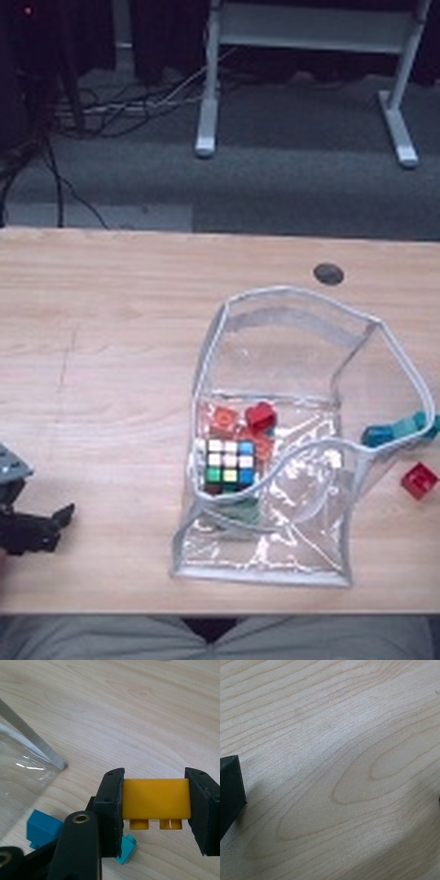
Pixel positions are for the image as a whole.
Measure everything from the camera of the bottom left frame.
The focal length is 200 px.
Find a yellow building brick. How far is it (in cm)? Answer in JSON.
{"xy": [155, 802], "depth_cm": 9.3}
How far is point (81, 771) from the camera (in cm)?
23.6
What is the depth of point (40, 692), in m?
0.291
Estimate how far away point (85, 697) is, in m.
0.283
